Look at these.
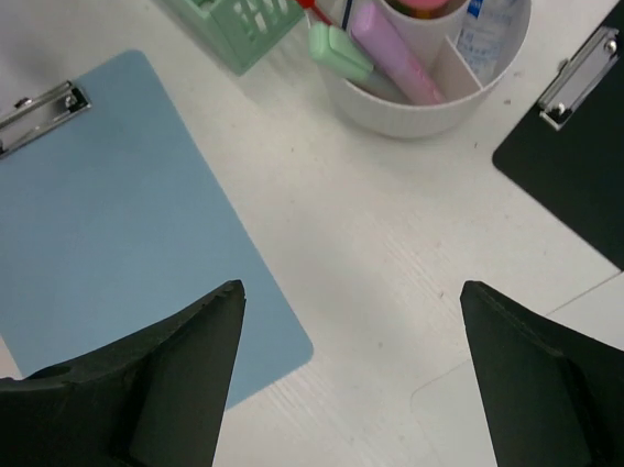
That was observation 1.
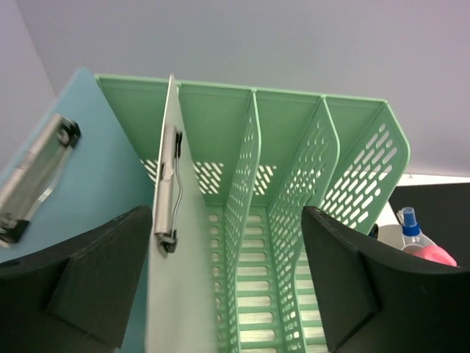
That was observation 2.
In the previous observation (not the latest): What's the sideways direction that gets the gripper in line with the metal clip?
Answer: right
